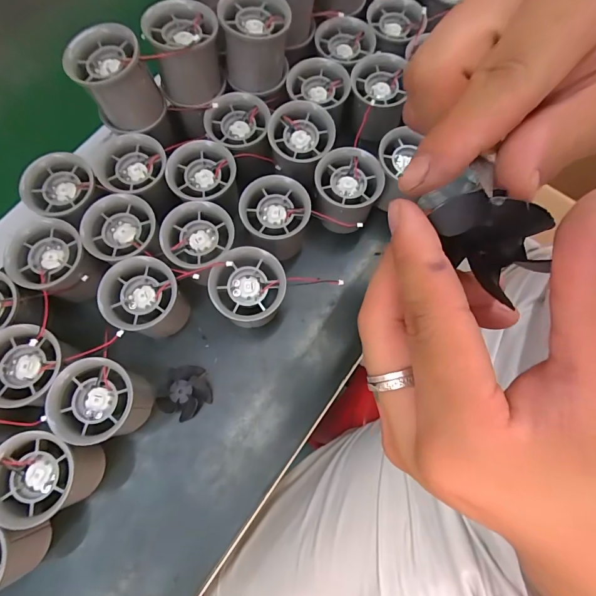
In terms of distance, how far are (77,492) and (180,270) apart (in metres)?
0.181

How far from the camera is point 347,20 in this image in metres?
0.354

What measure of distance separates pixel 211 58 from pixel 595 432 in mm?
350

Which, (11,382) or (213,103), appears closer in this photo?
(11,382)

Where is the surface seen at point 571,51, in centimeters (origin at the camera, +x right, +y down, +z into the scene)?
(8.2, -7.4, 11.3)

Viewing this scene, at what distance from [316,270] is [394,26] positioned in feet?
0.824

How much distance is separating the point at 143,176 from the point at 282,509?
38.7 cm

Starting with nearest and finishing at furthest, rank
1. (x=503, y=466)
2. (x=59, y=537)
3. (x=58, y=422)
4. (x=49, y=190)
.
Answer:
(x=503, y=466), (x=58, y=422), (x=59, y=537), (x=49, y=190)

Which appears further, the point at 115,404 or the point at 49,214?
the point at 49,214

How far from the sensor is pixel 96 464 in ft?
0.938

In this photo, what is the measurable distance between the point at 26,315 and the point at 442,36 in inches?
12.74

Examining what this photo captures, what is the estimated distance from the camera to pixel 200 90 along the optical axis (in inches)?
13.11

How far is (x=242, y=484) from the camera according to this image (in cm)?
29.4

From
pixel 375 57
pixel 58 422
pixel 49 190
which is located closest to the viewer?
pixel 58 422

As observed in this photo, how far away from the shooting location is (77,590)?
10.59 inches

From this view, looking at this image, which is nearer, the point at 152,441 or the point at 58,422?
the point at 58,422

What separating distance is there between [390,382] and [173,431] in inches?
9.03

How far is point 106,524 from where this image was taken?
0.926 feet

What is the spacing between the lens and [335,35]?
358mm

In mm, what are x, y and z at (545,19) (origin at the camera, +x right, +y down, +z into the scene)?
(75, -84, 114)

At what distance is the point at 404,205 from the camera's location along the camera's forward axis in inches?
4.89

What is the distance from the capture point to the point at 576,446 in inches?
4.00

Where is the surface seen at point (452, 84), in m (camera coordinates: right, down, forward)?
(0.053, -0.073, 0.129)
